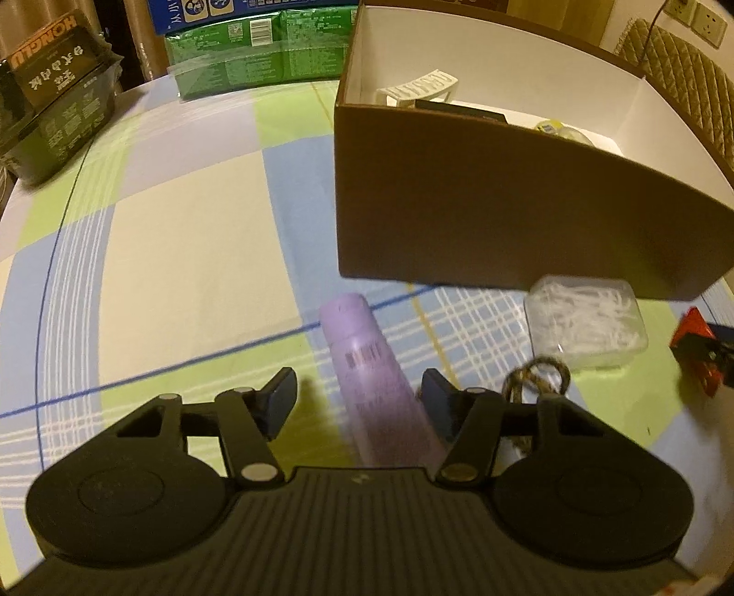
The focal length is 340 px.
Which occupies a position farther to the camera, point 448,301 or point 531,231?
point 448,301

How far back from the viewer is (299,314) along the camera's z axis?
0.206 meters

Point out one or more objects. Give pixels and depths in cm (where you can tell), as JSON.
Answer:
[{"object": "purple tube", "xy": [372, 380], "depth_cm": 16.7}, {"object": "box", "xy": [504, 206], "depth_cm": 14.8}, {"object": "dark food package", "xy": [50, 96]}]

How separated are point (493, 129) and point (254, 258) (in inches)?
6.68

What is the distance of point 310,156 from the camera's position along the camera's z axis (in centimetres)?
27.7

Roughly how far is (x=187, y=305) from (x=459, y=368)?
17.7 centimetres

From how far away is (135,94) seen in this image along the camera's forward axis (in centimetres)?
36.0

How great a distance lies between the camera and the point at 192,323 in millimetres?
199

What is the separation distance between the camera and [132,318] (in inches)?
7.76

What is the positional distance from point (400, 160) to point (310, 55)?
29.0cm

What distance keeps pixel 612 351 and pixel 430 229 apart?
0.478ft

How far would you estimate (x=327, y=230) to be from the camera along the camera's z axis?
0.236 metres

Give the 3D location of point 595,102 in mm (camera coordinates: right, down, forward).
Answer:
(285, -230, 292)

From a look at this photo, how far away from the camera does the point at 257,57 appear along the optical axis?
0.995ft

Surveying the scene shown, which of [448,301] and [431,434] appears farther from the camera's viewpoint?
[448,301]

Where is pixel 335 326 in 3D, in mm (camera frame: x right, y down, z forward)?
(-13, 18, 180)

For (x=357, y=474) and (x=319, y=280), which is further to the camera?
(x=319, y=280)

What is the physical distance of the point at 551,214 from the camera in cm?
14.8
